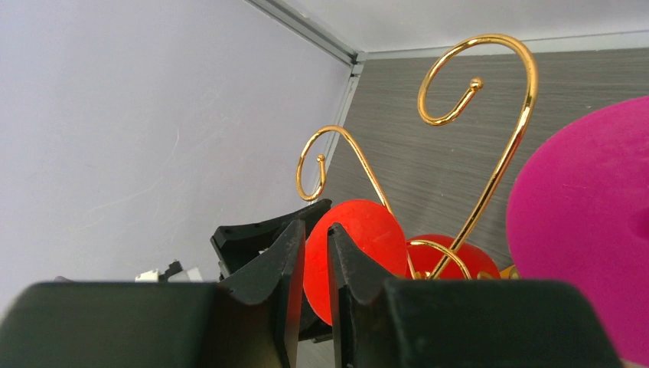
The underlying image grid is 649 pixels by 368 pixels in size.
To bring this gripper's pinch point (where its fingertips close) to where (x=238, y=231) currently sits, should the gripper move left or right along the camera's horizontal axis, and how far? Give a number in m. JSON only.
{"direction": "left", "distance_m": 0.078}

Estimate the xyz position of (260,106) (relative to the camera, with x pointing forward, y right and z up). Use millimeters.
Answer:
(693, -125, 171)

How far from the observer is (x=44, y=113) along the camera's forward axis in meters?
0.49

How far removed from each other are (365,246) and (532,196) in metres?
0.09

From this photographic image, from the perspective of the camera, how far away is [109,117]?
542 mm

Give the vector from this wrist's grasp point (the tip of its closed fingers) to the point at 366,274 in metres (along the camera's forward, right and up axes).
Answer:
(-0.064, 0.015, -0.004)

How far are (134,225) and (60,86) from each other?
25.7cm

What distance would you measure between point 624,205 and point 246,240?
280 millimetres

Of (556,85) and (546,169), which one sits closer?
(546,169)

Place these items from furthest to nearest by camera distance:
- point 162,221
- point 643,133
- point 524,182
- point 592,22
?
point 162,221
point 592,22
point 524,182
point 643,133

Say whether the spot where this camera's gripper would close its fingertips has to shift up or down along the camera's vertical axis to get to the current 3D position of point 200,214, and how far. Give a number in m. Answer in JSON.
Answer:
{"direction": "down", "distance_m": 0.036}

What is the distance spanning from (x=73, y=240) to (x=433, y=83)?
0.68m

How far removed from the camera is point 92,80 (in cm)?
51.4

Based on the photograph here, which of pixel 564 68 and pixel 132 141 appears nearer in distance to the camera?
pixel 564 68

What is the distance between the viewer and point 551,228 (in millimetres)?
109

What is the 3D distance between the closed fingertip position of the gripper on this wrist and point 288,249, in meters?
0.04

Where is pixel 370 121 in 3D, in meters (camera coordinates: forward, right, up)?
(0.667, 0.100, 0.134)

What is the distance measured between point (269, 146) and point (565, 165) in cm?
65.9

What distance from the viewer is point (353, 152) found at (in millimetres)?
683

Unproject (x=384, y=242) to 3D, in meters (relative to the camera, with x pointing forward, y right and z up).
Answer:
(0.180, 0.035, -0.030)

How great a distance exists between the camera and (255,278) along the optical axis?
82 mm

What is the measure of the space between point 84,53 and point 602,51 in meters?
0.71

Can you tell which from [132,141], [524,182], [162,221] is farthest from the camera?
[162,221]

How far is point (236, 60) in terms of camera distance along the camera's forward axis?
638 mm

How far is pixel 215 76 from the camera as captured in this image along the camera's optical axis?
2.041 feet

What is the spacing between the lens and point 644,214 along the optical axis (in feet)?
0.31
